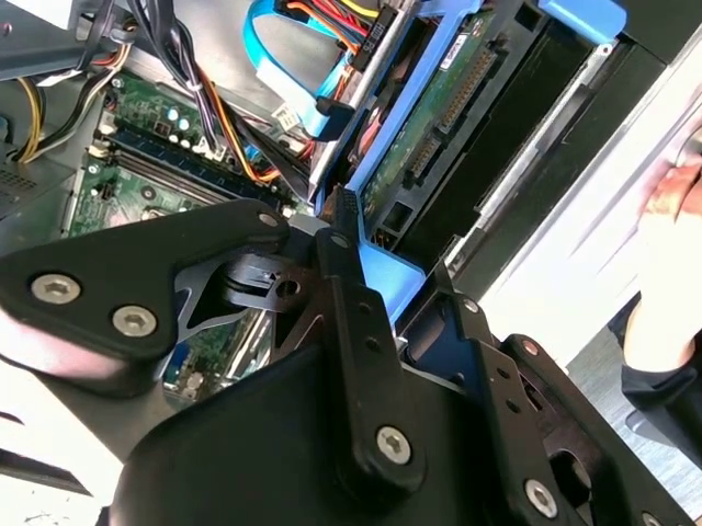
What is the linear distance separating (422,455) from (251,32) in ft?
0.506

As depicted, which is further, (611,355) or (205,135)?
(611,355)

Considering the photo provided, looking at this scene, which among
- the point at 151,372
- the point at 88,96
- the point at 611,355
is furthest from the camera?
the point at 611,355

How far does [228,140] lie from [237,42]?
0.293 ft

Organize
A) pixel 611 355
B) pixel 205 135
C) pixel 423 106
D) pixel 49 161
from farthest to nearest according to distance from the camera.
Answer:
pixel 611 355, pixel 49 161, pixel 205 135, pixel 423 106

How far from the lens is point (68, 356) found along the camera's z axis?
0.060 m

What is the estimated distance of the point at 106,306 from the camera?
6.6 centimetres

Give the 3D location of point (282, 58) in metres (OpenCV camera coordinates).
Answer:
(-0.051, -0.152, 0.325)

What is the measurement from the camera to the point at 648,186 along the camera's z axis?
388 millimetres

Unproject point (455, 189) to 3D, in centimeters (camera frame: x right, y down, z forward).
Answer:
(3.3, -2.2, 13.4)

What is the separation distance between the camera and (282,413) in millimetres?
67

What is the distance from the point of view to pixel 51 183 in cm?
32.3

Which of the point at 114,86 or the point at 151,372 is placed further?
the point at 114,86

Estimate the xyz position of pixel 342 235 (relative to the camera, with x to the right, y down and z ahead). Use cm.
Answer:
(-0.2, -0.7, 12.1)

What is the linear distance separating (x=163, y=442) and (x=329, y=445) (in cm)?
2.4

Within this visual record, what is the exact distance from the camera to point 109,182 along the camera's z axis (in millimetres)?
344

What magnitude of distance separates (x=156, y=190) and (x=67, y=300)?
1.044 ft

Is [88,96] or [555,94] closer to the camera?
[555,94]

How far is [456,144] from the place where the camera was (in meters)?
0.129

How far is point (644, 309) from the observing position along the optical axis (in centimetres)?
47.7

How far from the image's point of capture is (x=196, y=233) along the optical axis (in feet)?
0.298

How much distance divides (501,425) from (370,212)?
0.085 meters

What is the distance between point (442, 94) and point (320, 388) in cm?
9.4
